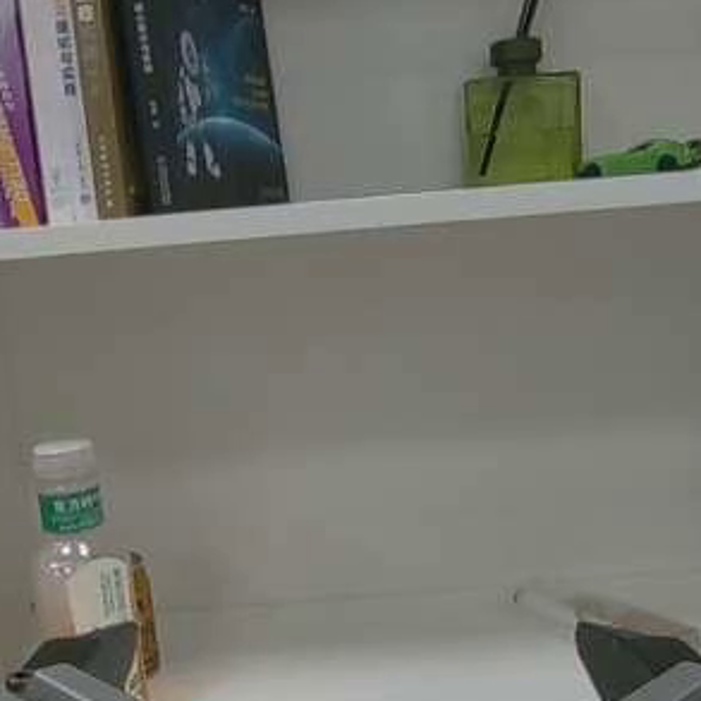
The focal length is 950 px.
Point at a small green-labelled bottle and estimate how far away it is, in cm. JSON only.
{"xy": [532, 106], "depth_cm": 73.3}
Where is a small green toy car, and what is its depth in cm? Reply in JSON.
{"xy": [659, 154], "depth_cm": 61.2}
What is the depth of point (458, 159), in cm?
78.2
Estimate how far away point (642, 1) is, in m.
0.76
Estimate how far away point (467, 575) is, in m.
0.85
